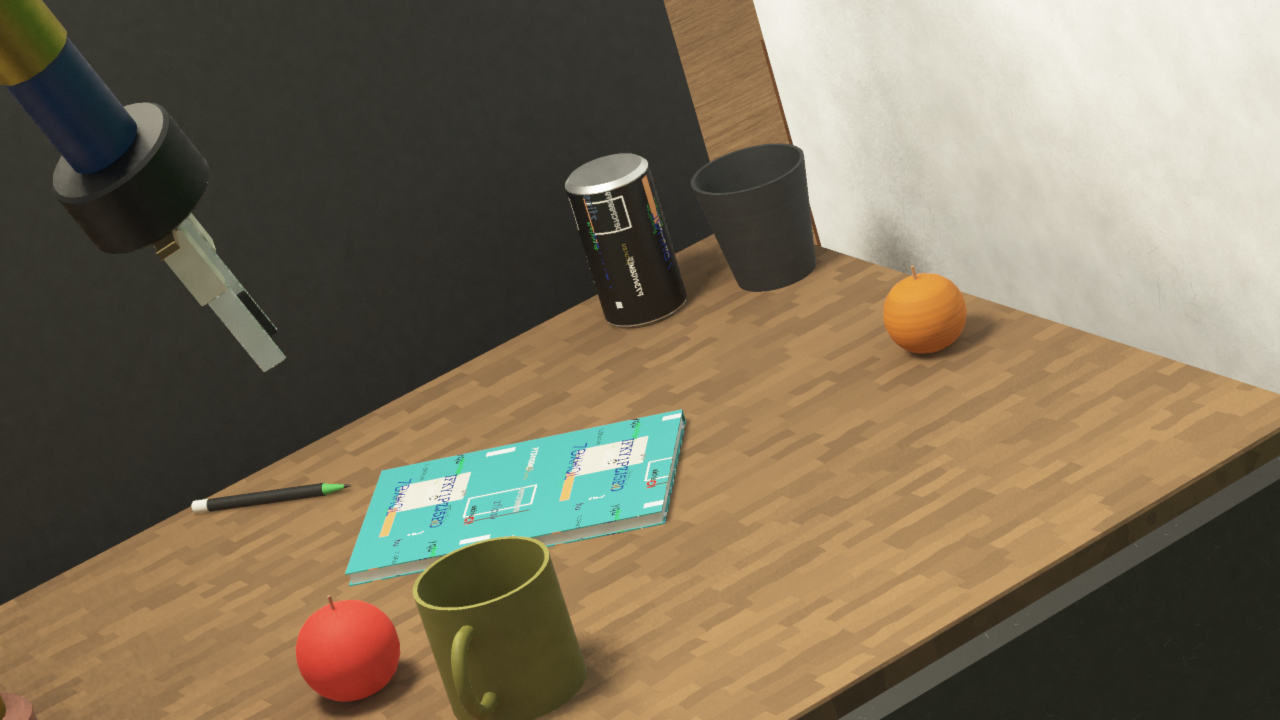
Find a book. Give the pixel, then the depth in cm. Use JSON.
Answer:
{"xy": [521, 495], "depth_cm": 262.1}

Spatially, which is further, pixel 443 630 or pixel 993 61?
pixel 993 61

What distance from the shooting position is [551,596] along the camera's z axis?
2337 mm

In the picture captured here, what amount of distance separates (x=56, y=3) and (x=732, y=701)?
779 millimetres

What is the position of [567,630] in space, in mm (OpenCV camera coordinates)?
(-46, 171, 2354)

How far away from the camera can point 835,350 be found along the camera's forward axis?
272.2cm

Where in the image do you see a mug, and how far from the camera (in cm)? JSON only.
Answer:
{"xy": [500, 630], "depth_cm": 231.8}

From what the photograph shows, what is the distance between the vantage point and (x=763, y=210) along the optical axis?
9.235ft

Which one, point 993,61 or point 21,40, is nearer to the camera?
point 21,40

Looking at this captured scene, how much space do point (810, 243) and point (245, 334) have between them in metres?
0.834

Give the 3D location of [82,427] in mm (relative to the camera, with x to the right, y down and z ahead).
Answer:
(-416, 50, 2773)

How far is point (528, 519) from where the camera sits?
8.474 feet

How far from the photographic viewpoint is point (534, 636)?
232.8 centimetres

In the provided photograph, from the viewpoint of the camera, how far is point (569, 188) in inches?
111.32

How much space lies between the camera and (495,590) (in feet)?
7.885

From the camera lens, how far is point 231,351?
9.273 ft

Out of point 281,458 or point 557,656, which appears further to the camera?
point 281,458

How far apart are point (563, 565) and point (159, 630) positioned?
0.301m

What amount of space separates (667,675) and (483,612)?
0.128m
